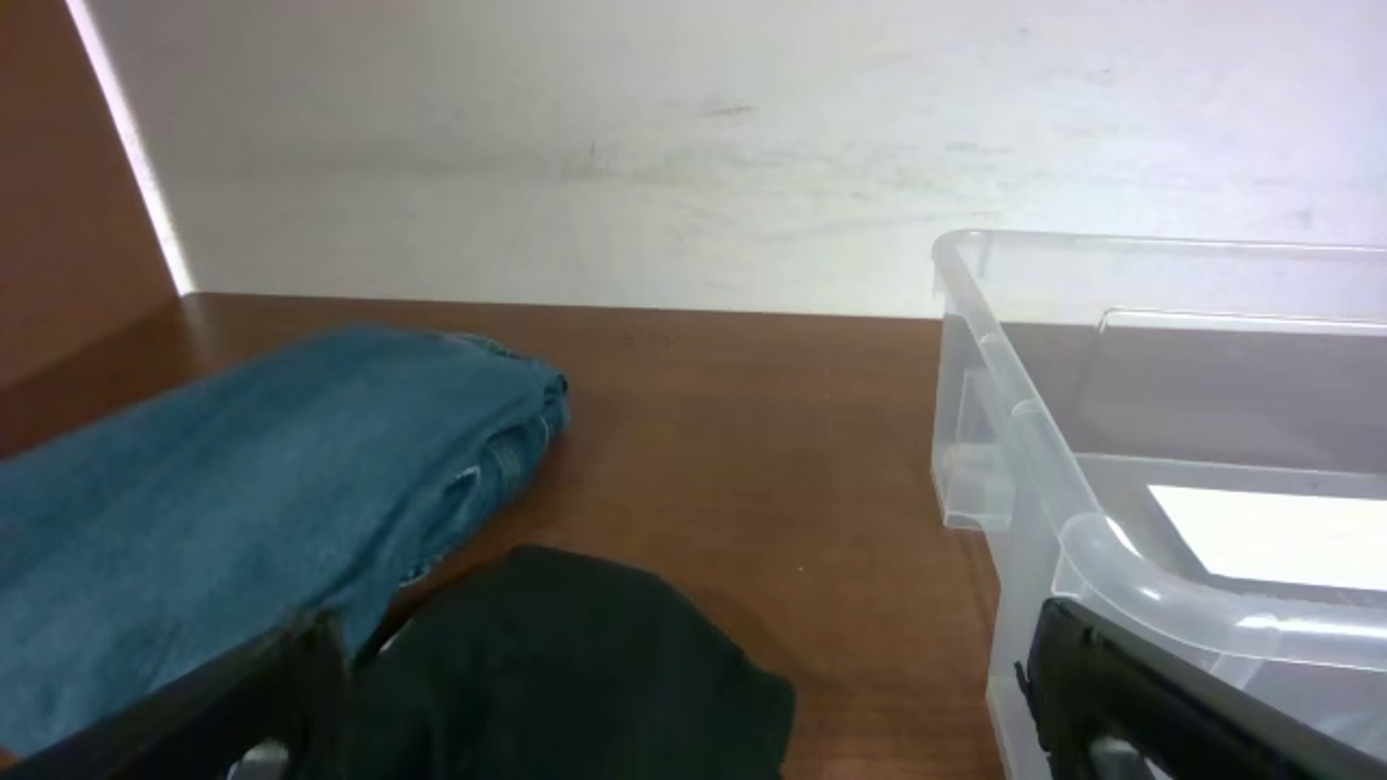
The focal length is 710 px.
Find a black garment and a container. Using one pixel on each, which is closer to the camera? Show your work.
Black garment: pixel (555, 674), depth ≈ 24.9 cm
Container: pixel (1158, 464), depth ≈ 41.1 cm
Compare the depths: 24.9 < 41.1
Answer: black garment
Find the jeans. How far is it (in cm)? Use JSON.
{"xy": [248, 505], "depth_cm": 29.9}
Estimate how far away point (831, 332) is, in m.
0.595
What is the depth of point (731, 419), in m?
0.474
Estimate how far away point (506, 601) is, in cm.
28.1
